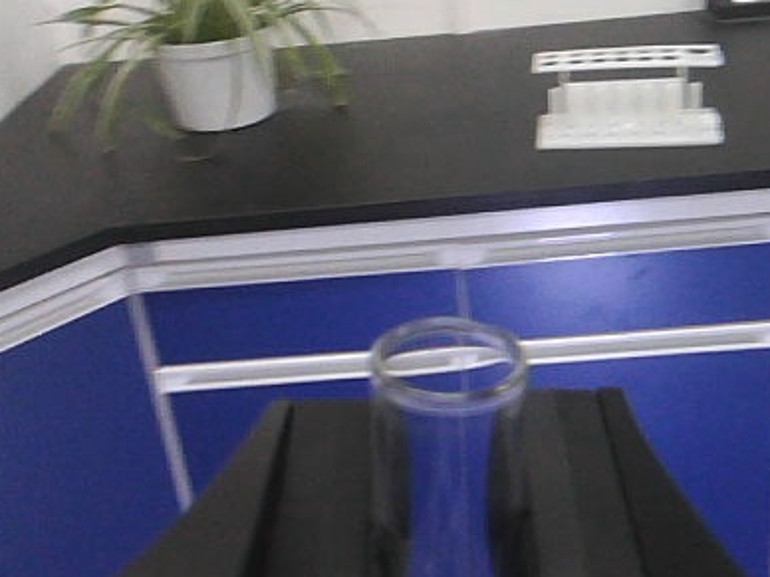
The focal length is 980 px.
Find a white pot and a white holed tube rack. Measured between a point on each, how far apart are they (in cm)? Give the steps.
White pot: pixel (217, 84), depth ≈ 131.3 cm
White holed tube rack: pixel (614, 114), depth ≈ 120.5 cm
Offset in the image plane ≈ 51.6 cm
Depth offset = 131.3 − 120.5 = 10.8 cm
Straight-line distance = √(offset in the image plane² + depth offset²) = √(51.6² + 10.8²) = 52.7 cm
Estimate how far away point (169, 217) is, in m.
1.107
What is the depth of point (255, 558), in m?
0.083
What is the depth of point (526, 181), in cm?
110.6
